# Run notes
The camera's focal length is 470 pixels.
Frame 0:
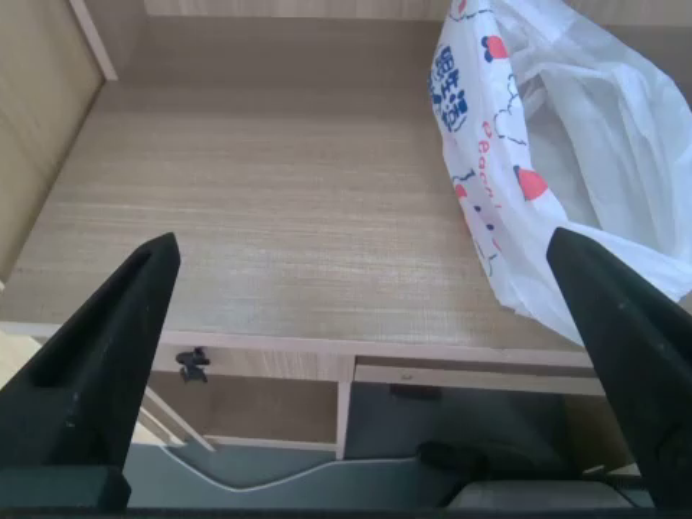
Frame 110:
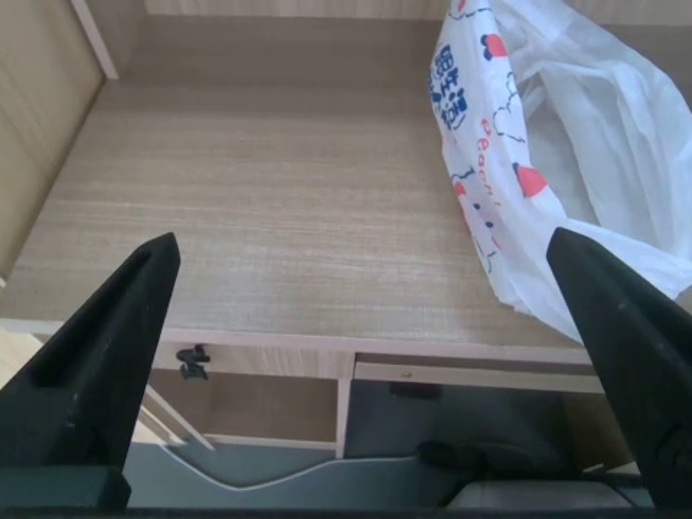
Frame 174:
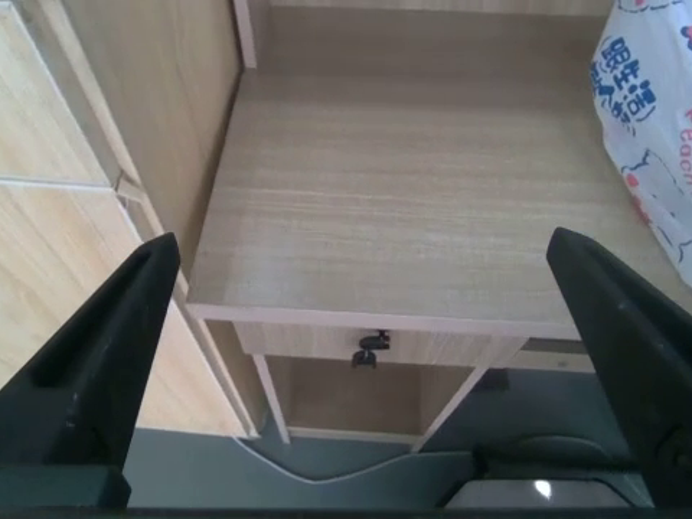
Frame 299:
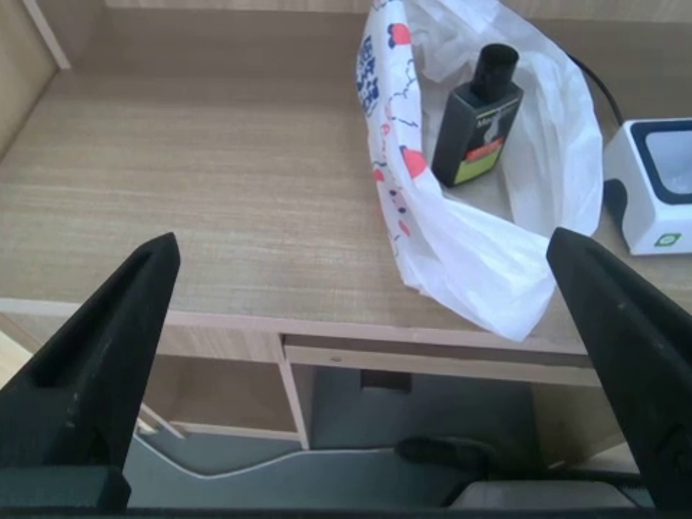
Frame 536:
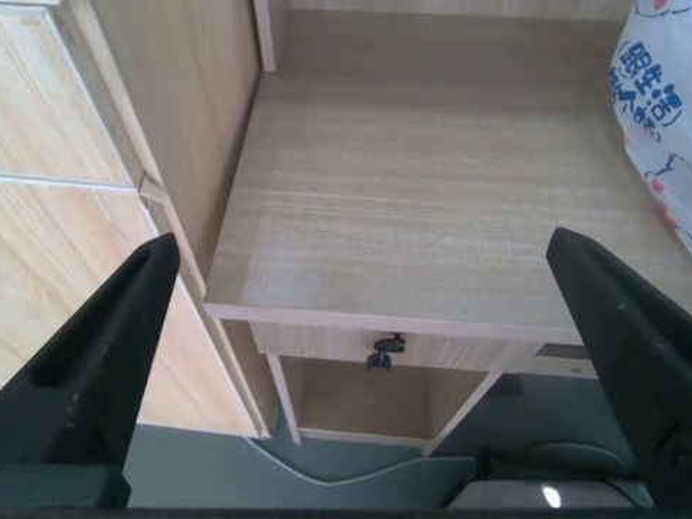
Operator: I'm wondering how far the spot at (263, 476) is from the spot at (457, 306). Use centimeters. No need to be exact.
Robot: Approx. 68 centimetres.
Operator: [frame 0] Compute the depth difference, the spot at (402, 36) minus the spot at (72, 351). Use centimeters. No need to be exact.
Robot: Approx. 49 centimetres.
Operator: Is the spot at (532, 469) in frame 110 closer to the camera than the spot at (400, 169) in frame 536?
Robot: No.
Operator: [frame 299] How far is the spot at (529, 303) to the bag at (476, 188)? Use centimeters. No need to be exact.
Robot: Approx. 16 centimetres.
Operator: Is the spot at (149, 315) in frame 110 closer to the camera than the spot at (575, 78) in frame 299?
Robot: Yes.
